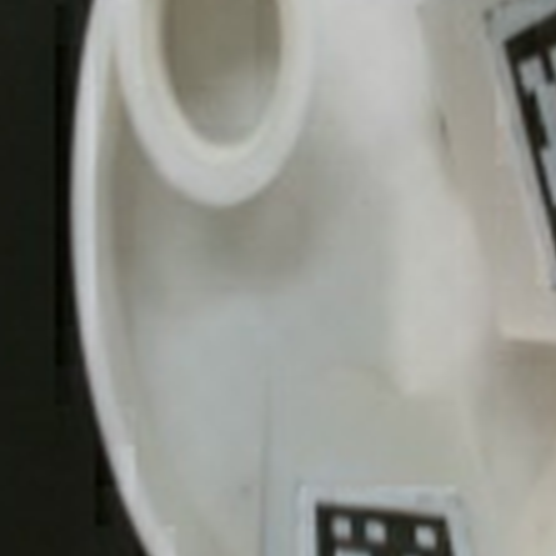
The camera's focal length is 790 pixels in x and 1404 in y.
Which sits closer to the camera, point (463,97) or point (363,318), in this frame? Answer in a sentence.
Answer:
Point (463,97) and point (363,318) differ in depth, and the closer of them is point (463,97).
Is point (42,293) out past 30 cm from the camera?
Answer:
no
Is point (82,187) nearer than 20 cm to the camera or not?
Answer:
yes
